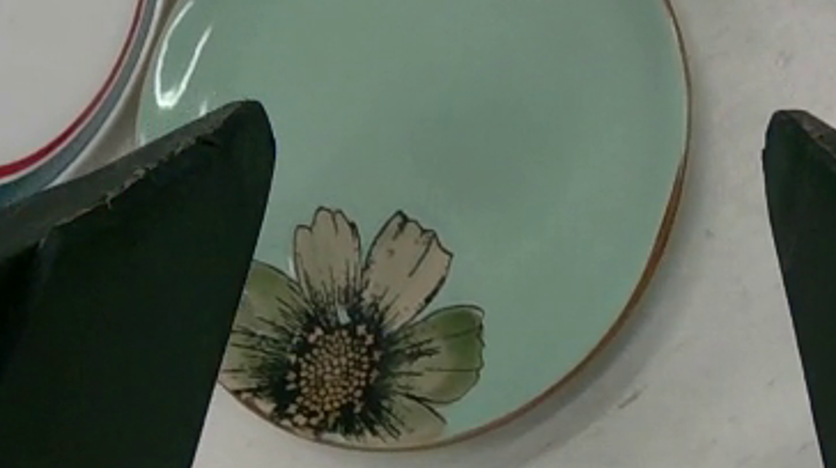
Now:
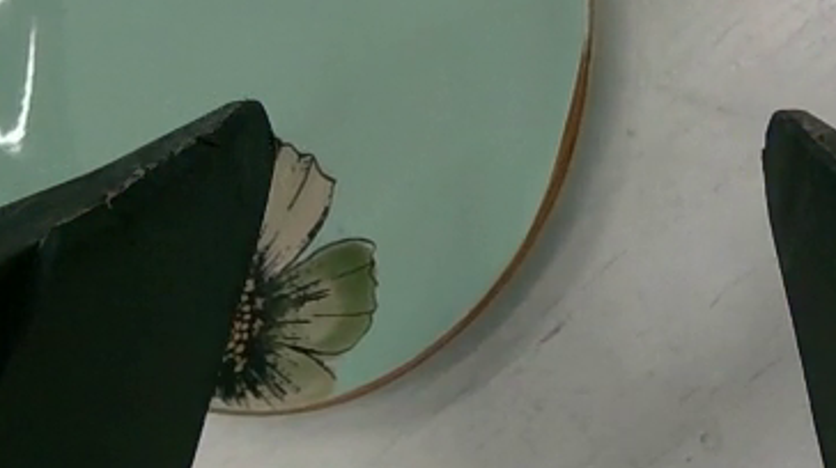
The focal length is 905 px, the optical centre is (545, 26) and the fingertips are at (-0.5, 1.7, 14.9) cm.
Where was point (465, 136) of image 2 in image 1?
[568, 226]
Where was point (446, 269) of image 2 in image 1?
[546, 337]
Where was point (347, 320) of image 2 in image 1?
[456, 374]
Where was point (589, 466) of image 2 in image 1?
out of view
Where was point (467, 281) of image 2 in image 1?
[565, 347]
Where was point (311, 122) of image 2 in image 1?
[432, 204]
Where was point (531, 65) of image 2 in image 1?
[632, 170]
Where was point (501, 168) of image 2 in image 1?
[600, 255]
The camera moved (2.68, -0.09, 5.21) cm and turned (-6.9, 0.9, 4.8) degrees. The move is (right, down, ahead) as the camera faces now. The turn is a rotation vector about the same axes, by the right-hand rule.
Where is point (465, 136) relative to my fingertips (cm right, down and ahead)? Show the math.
Match in image 1: (568, 226)
Lens distortion: small
Corrected for the turn = (568, 226) rotated by (6.9, -0.9, -4.8) degrees = (565, 112)
Parallax in x = 565 − 465 = 100 px
Pixels from centre = 565 − 545 = 20 px
Depth = (focal length × move right − pixels from centre × move ahead) ÷ parallax = (905 × 2.68 − 20 × 5.21) ÷ 100 = (2425.4 − 104.2) ÷ 100 = 2321.2 ÷ 100 = 23.2 cm
Right of the camera = (x − centre x) × depth ÷ focal length = (465 − 545) × 23.2 ÷ 905 = -2.1 cm
Down from the camera = (y − centre y) × depth ÷ focal length = (136 − 26) × 23.2 ÷ 905 = 2.8 cm
Offset = (right, down, depth) − fingertips = (-2.1, 2.8, 23.2) − (-0.5, 1.7, 14.9) = (-1.6, 1.1, 8.3) cm
Is that point where the fingertips would close? no
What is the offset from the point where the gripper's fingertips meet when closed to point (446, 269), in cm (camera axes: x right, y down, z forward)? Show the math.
Match in image 1: (546, 337)
Lens distortion: small
Corrected for the turn = (546, 337) rotated by (6.9, -0.9, -4.8) degrees = (553, 219)
Parallax in x = 553 − 446 = 107 px
Pixels from centre = 553 − 545 = 8 px
Depth = (focal length × move right − pixels from centre × move ahead) ÷ parallax = (905 × 2.68 − 8 × 5.21) ÷ 107 = (2425.4 − 41.68) ÷ 107 = 2383.72 ÷ 107 = 22.3 cm
Right of the camera = (x − centre x) × depth ÷ focal length = (446 − 545) × 22.3 ÷ 905 = -2.4 cm
Down from the camera = (y − centre y) × depth ÷ focal length = (269 − 26) × 22.3 ÷ 905 = 6.0 cm
Offset = (right, down, depth) − fingertips = (-2.4, 6.0, 22.3) − (-0.5, 1.7, 14.9) = (-1.9, 4.3, 7.4) cm
Is that point where the fingertips would close? no
